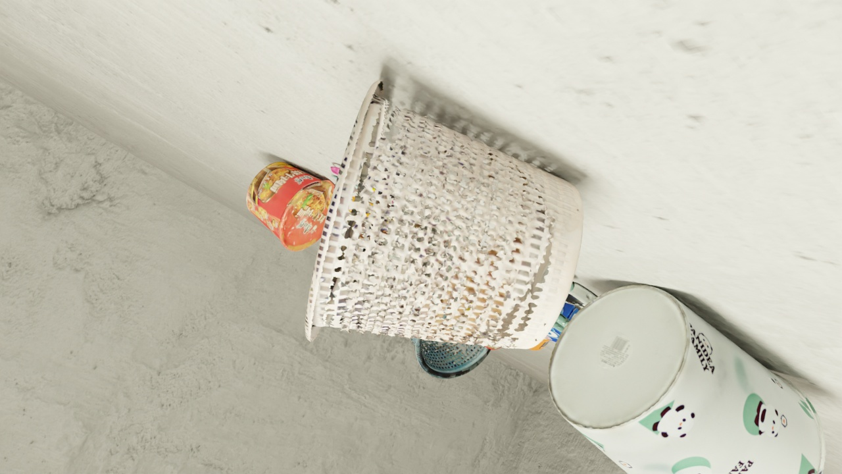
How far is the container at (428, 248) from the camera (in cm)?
92.9
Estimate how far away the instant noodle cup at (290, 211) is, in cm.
105.9
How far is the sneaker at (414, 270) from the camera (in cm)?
116.3
